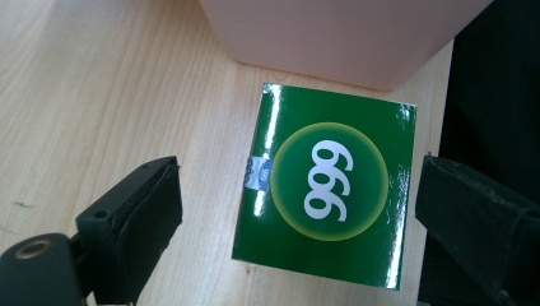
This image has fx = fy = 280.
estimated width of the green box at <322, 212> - 0.08 m
